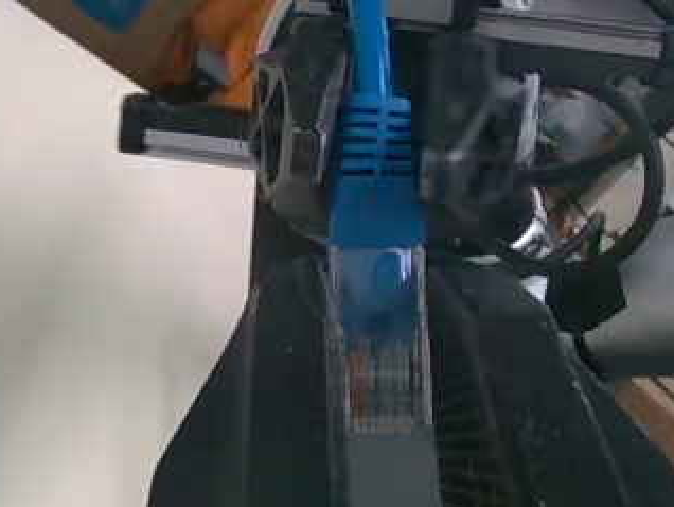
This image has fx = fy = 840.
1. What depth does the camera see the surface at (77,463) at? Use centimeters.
approx. 30.9 cm
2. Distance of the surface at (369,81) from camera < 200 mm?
yes
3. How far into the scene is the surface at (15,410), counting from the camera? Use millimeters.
approx. 309 mm
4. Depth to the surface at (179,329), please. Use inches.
approx. 16.5 in
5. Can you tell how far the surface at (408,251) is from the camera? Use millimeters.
approx. 96 mm
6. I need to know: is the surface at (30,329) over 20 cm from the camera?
yes
